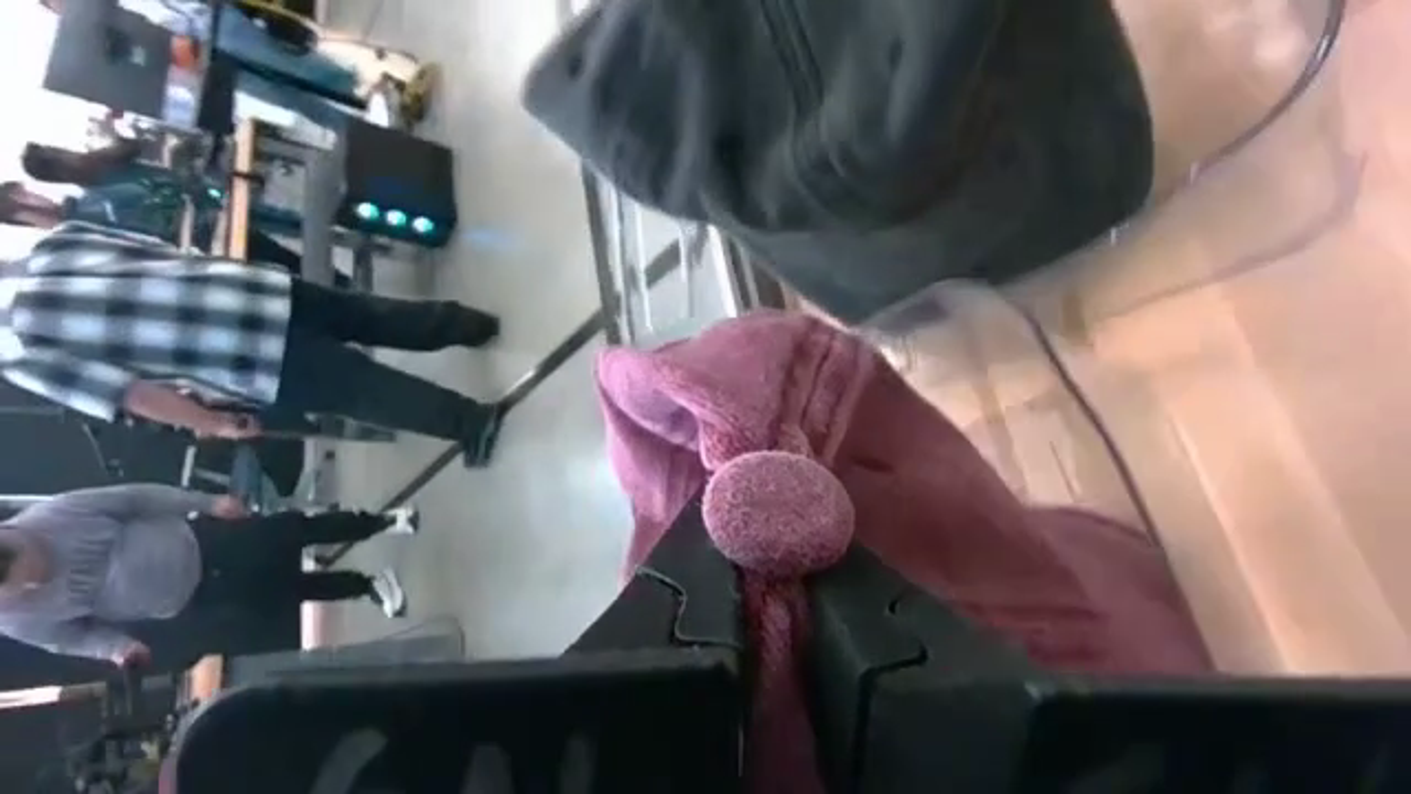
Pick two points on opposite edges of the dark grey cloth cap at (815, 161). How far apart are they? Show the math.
True size ≈ 19.9 cm
Endpoints: (585, 161), (1151, 161)
Size in pixels = 1151 - 585 = 566 px
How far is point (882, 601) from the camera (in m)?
0.070
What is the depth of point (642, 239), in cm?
206.1
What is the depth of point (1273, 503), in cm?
22.8
